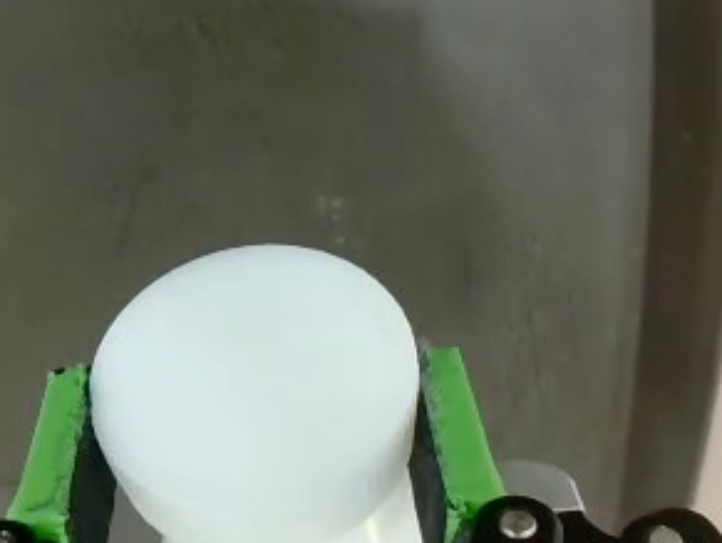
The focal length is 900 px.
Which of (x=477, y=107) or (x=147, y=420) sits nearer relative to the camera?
(x=147, y=420)

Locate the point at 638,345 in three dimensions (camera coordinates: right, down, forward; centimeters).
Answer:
(9.1, 2.5, 28.5)

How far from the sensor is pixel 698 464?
287 millimetres

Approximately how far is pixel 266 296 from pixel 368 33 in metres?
0.098

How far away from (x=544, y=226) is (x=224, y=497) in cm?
15.4

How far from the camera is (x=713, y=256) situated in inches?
10.06

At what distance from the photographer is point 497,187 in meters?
0.248

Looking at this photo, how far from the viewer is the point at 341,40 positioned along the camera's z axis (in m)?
0.220

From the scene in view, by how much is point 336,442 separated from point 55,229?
0.135 metres

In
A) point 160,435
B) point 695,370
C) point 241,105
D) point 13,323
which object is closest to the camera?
point 160,435

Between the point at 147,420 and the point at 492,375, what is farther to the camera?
the point at 492,375

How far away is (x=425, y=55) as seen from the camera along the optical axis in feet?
0.738

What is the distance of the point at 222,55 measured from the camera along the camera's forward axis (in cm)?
21.8

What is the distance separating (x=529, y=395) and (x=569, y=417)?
0.77 inches

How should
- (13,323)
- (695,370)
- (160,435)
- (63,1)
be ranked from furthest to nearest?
(695,370), (13,323), (63,1), (160,435)

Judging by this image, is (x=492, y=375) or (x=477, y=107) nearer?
(x=477, y=107)

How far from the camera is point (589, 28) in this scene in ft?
0.746

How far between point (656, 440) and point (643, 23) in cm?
14.7

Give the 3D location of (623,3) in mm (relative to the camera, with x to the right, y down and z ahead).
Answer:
(71, -69, 225)

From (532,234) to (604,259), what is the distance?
26mm

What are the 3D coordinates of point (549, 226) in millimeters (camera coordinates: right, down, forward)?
(55, -12, 257)

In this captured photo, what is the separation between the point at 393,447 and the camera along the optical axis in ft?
0.444

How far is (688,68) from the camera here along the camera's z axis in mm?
233
